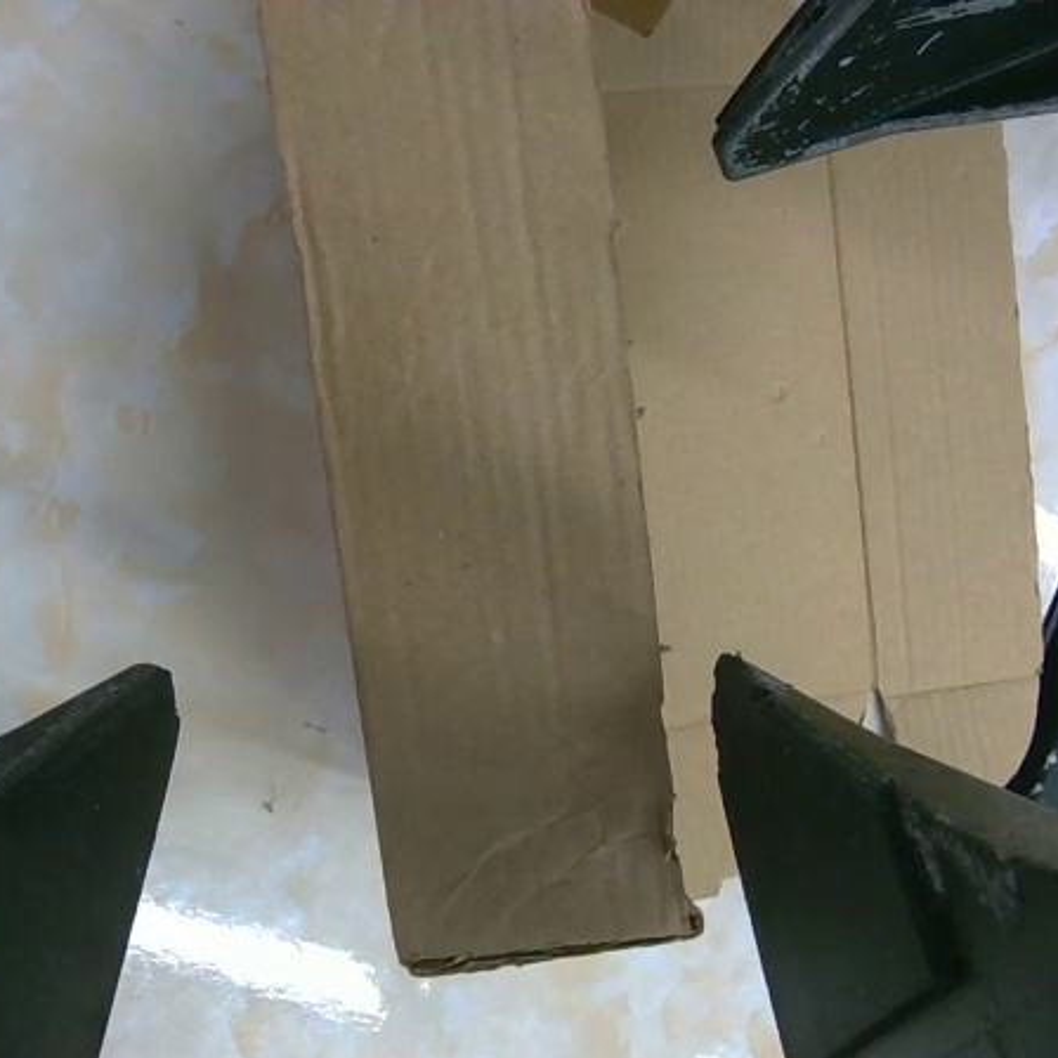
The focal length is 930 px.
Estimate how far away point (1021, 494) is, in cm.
26.6
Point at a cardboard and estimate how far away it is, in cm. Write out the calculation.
Position in the image: (438, 119)
Endpoints: (331, 490), (635, 446)
Size in the image = sqrt((635 - 331)^2 + (490 - 446)^2) = 307 px
Physical size: about 4.8 cm
Depth = focal length * physical size / size in the image = 930 * 4.8 / 307 = 14.5 cm
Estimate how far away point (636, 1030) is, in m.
0.264
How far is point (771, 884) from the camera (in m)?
0.121
